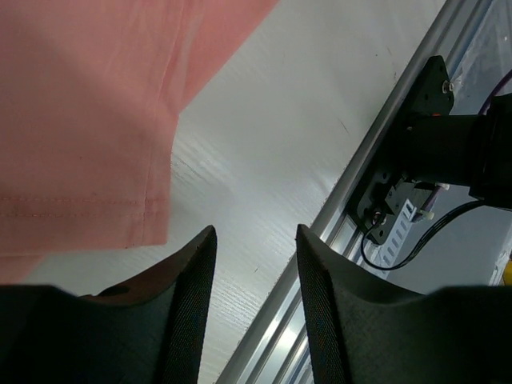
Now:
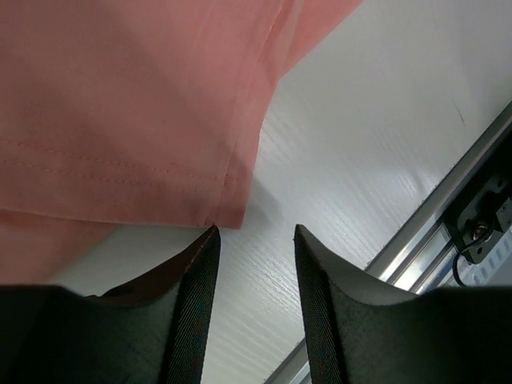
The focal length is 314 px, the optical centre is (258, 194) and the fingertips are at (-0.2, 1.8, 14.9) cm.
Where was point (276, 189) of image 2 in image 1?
[194, 204]
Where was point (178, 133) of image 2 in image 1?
[95, 167]
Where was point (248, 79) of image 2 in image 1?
[152, 115]
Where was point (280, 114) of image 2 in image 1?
[186, 140]
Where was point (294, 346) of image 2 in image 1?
[236, 346]
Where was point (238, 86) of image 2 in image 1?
[145, 121]
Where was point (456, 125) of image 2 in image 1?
[342, 134]
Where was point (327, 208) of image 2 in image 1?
[244, 215]
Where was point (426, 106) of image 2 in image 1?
[314, 121]
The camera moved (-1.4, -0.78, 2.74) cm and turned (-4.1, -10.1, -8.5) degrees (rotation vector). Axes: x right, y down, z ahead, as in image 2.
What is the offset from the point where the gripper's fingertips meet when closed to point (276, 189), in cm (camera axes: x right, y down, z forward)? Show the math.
Same point in image 1: (194, 204)
Lens distortion: small
With the camera's turn undone = (194, 204) rotated by (4.1, 10.1, 8.5) degrees = (251, 176)
Parallax in x = 251 - 276 = -25 px
Pixels from centre = 251 - 258 = -7 px
Depth = (focal length * move right - pixels from centre * move ahead) / parallax = (314 * (-1.4) - (-7) * 2.74) / (-25) = (-439.6 - (-19.18)) / (-25) = -420.42 / (-25) = 16.8 cm
Right of the camera = (x - centre x) * depth / focal length = (276 - 258) * 16.8 / 314 = 1.0 cm
Down from the camera = (y - centre y) * depth / focal length = (189 - 194) * 16.8 / 314 = -0.3 cm
Offset = (right, down, depth) - fingertips = (1.0, -0.3, 16.8) - (-0.2, 1.8, 14.9) = (1.2, -2.1, 1.9) cm
Would the fingertips close on that exact spot? no
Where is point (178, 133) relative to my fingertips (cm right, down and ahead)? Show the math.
Same point in image 1: (95, 167)
Lens distortion: small, but there's too little parallax to triangulate reliably
Depth ~ 13.0 cm
Right of the camera = (x - centre x) * depth / focal length = (178 - 258) * 13.0 / 314 = -3.3 cm
Down from the camera = (y - centre y) * depth / focal length = (133 - 194) * 13.0 / 314 = -2.5 cm
Offset = (right, down, depth) - fingertips = (-3.3, -2.5, 13.0) - (-0.2, 1.8, 14.9) = (-3.1, -4.3, -1.9) cm
Would the fingertips close on that exact spot? no
